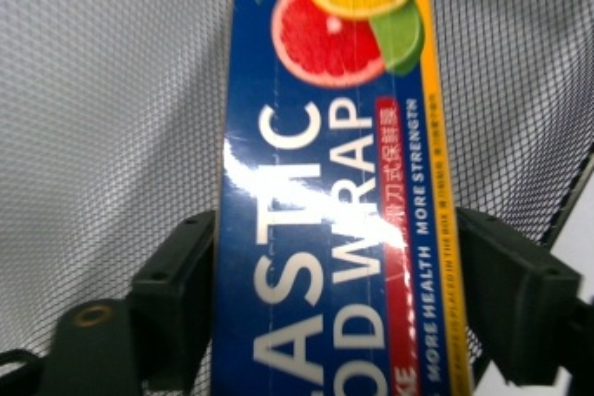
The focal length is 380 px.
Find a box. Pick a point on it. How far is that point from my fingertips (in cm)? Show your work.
Where the fingertips would meet: at (334, 230), depth ~ 11.2 cm
Box: at (339, 322), depth ~ 6.6 cm
Ahead = object depth - fingertip depth = 6.6 - 11.2 = -4.6 cm
Right of the fingertips ~ -0.3 cm
Down from the fingertips ~ 1.3 cm
Total distance = sqrt(ahead**2 + right**2 + down**2) = sqrt((-4.6)**2 + (-0.3)**2 + 1.3**2) = 4.8 cm
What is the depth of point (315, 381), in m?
0.064
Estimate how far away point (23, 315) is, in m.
0.203
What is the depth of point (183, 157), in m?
0.198
